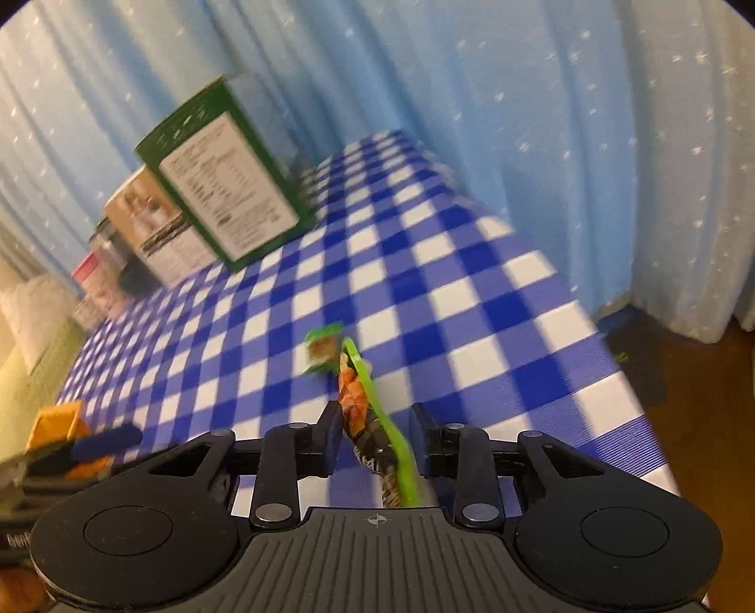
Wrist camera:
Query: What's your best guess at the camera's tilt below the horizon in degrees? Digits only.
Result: 41
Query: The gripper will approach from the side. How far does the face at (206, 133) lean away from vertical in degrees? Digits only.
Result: 2
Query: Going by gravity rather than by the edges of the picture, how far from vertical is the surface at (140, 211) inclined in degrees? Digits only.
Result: 3
